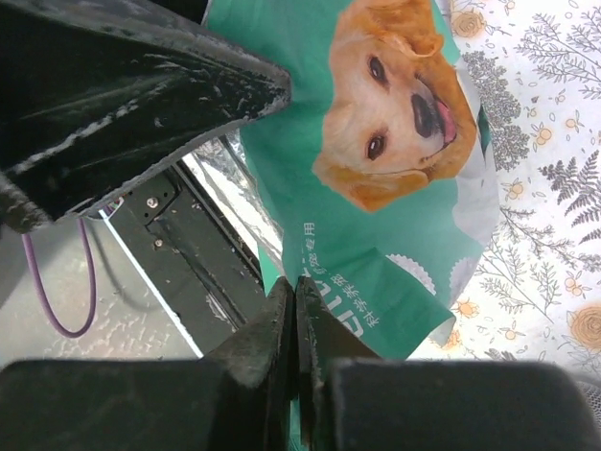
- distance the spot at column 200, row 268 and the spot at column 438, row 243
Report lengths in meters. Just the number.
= 0.366
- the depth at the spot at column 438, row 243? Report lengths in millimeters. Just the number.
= 231
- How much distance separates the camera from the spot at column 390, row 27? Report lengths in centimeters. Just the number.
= 18.9
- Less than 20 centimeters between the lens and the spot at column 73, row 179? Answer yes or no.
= yes
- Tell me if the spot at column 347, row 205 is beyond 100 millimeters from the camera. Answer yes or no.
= yes
